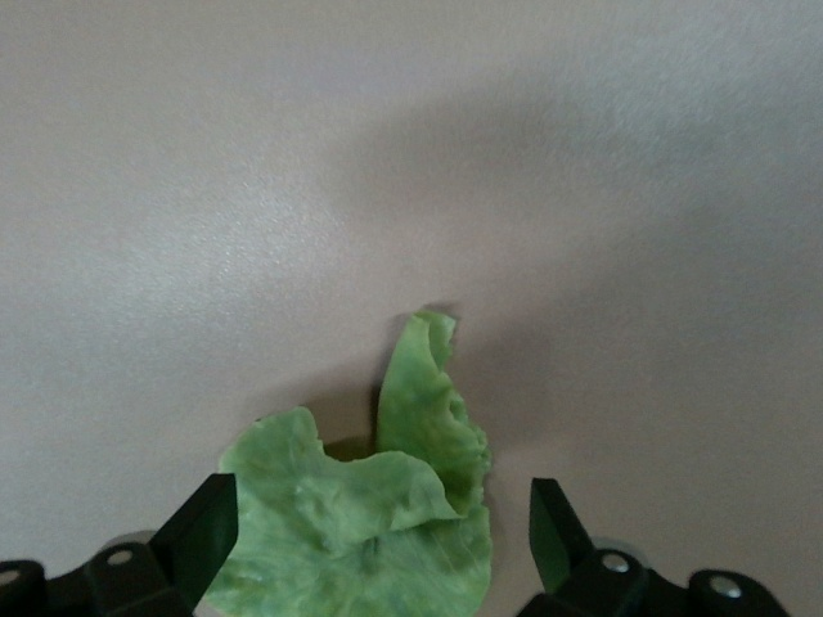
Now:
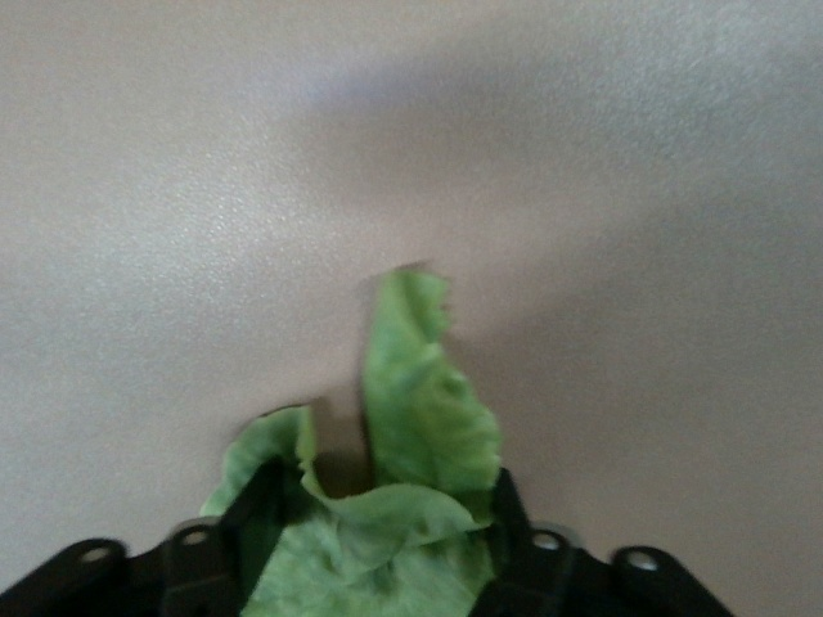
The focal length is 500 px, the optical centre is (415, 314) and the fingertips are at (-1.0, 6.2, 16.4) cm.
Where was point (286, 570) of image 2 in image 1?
[283, 551]
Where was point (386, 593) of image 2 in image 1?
[367, 573]
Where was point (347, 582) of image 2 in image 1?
[336, 557]
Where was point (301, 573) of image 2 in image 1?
[296, 555]
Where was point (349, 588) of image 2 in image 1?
[337, 563]
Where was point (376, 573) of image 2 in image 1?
[362, 551]
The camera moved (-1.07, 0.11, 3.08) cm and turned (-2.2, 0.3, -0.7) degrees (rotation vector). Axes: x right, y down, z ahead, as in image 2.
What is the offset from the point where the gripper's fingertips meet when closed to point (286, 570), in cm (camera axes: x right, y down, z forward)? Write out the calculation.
Same point in image 1: (283, 551)
Lens distortion: small
Corrected for the turn = (283, 551) rotated by (2.2, -0.3, 0.7) degrees = (280, 527)
Parallax in y = 527 - 570 = -43 px
Pixels from centre = 527 - 314 = 213 px
Depth = (focal length * move down - pixels from centre * move ahead) / parallax = (500 * 0.11 - 213 * 3.08) / (-43) = (55 - 656.04) / (-43) = -601.04 / (-43) = 14.0 cm
Right of the camera = (x - centre x) * depth / focal length = (286 - 415) * 14.0 / 500 = -3.6 cm
Down from the camera = (y - centre y) * depth / focal length = (570 - 314) * 14.0 / 500 = 7.2 cm
From the fingertips = (right, down, depth) - fingertips = (-3.6, 7.2, 14.0) - (-1.0, 6.2, 16.4) = (-2.6, 1.0, -2.4) cm
Would closing now pinch that exact spot? maybe
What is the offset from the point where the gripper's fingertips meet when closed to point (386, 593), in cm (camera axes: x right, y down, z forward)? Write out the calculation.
Same point in image 1: (367, 573)
Lens distortion: small
Corrected for the turn = (367, 573) rotated by (2.2, -0.3, 0.7) degrees = (362, 549)
Parallax in y = 549 - 593 = -44 px
Pixels from centre = 549 - 314 = 235 px
Depth = (focal length * move down - pixels from centre * move ahead) / parallax = (500 * 0.11 - 235 * 3.08) / (-44) = (55 - 723.8) / (-44) = -668.8 / (-44) = 15.2 cm
Right of the camera = (x - centre x) * depth / focal length = (386 - 415) * 15.2 / 500 = -0.9 cm
Down from the camera = (y - centre y) * depth / focal length = (593 - 314) * 15.2 / 500 = 8.5 cm
From the fingertips = (right, down, depth) - fingertips = (-0.9, 8.5, 15.2) - (-1.0, 6.2, 16.4) = (0.1, 2.3, -1.2) cm
Would closing now pinch that exact spot? no
